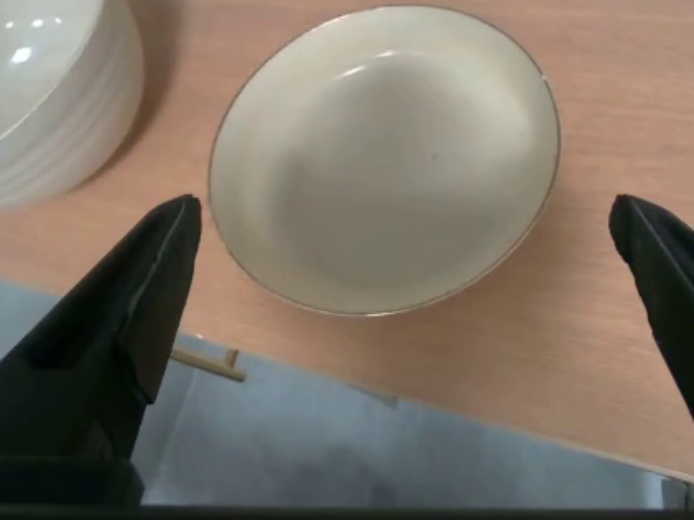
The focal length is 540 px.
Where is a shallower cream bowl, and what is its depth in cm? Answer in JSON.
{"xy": [385, 158], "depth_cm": 24.4}
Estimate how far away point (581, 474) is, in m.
0.84
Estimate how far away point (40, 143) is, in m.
0.22
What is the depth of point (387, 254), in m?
0.22
